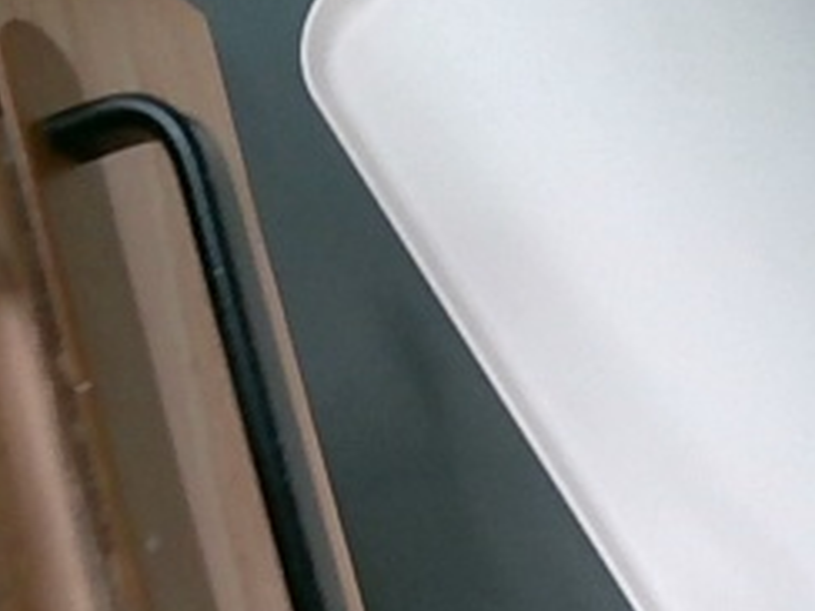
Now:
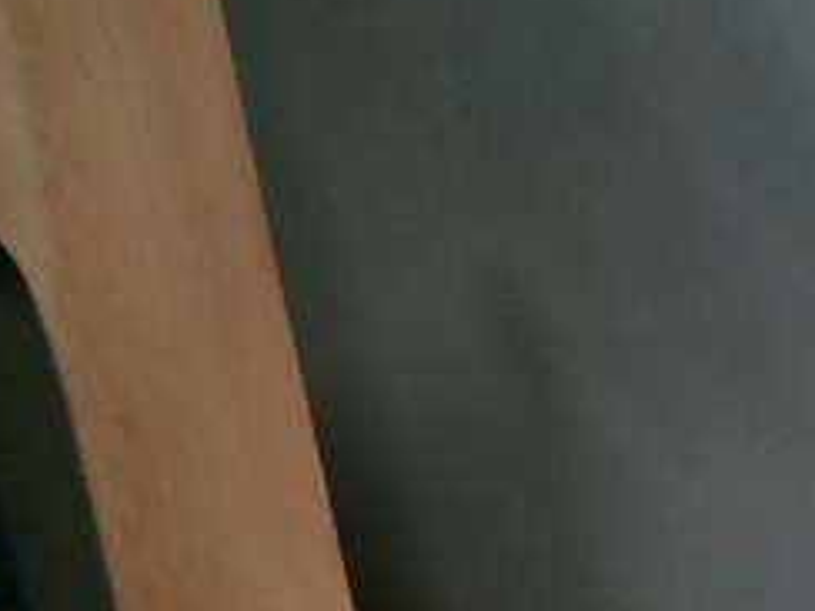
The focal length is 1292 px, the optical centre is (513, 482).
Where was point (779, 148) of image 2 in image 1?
[306, 294]
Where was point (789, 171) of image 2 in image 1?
[313, 309]
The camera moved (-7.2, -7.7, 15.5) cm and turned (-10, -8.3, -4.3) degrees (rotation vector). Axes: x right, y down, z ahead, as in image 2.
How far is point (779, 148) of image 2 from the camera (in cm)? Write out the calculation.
Match in image 1: (306, 294)
Lens distortion: small
Without the rotation = (306, 294) rotated by (10, 8.3, 4.3) degrees = (514, 50)
Parallax in x = 514 - 779 = -265 px
Pixels from centre = 514 - 513 = 1 px
Depth = (focal length · move right - pixels from centre · move ahead) / parallax = (1292 · (-7.2) - 1 · 15.5) / (-265) = (-9302.4 - 15.5) / (-265) = -9317.9 / (-265) = 35.2 cm
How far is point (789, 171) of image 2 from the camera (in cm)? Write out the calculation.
Match in image 1: (313, 309)
Lens distortion: small
Without the rotation = (313, 309) rotated by (10, 8.3, 4.3) degrees = (520, 67)
Parallax in x = 520 - 789 = -269 px
Pixels from centre = 520 - 513 = 7 px
Depth = (focal length · move right - pixels from centre · move ahead) / parallax = (1292 · (-7.2) - 7 · 15.5) / (-269) = (-9302.4 - 108.5) / (-269) = -9410.9 / (-269) = 35.0 cm
